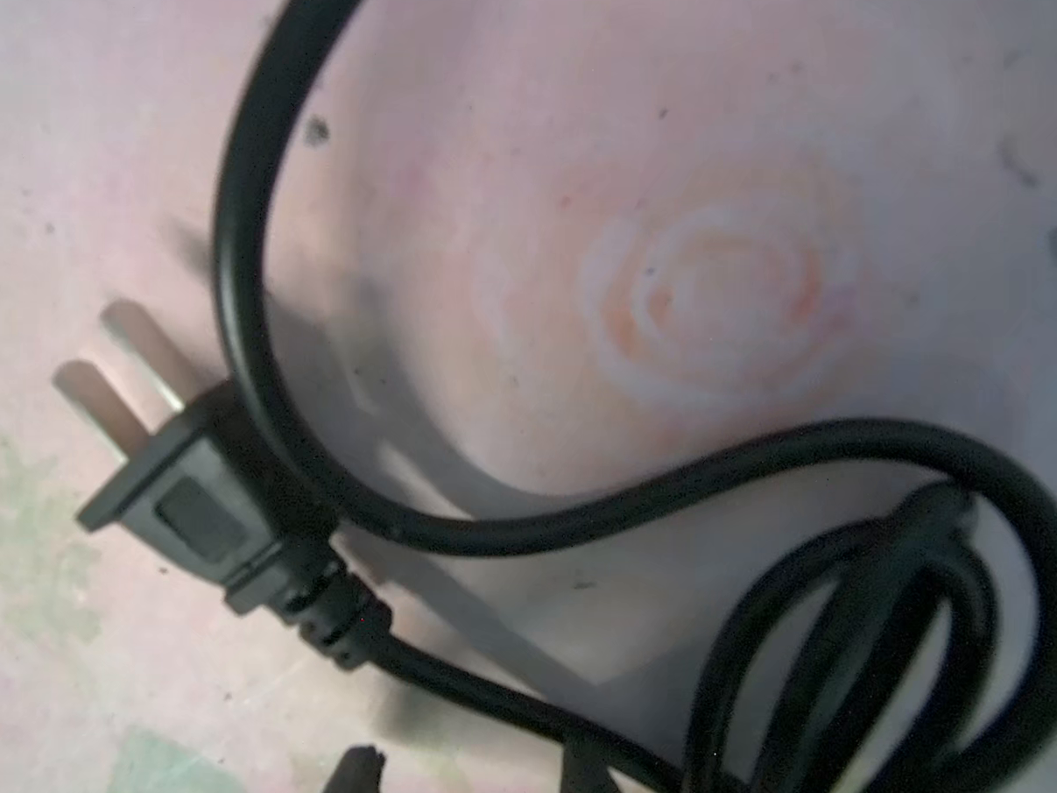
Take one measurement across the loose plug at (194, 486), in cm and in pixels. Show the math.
True span ≈ 6.1 cm
Endpoints: (58, 371), (376, 640)
Span in the image = sqrt((376 - 58)^2 + (640 - 371)^2) = 417 px
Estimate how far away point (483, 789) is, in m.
0.11
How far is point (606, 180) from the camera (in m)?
0.07
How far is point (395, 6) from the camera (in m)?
0.07
